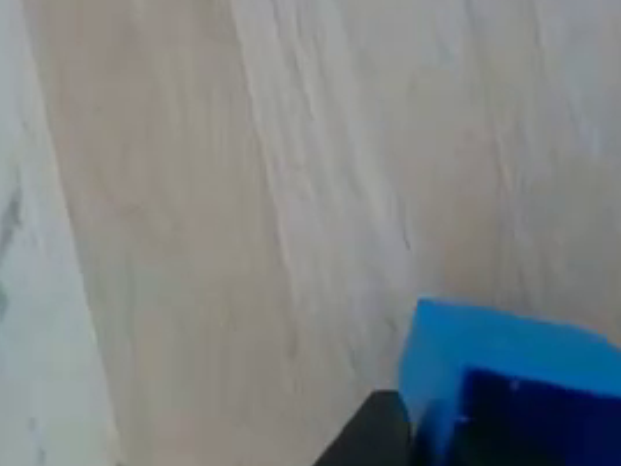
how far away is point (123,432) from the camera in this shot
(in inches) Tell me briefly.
Point (123,432) has a depth from the camera of 6.6 in.
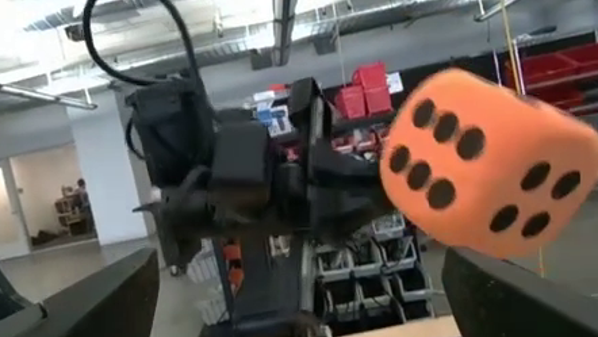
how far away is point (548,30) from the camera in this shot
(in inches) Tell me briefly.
Point (548,30) has a depth from the camera of 201.1 in.
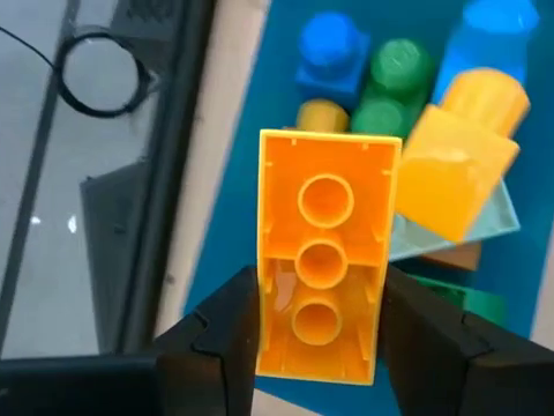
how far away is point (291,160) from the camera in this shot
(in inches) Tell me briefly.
Point (291,160) has a depth from the camera of 3.3 in.
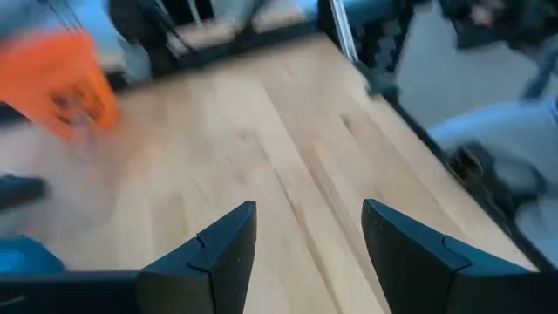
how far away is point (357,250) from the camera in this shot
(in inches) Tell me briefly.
Point (357,250) has a depth from the camera of 13.7 in.
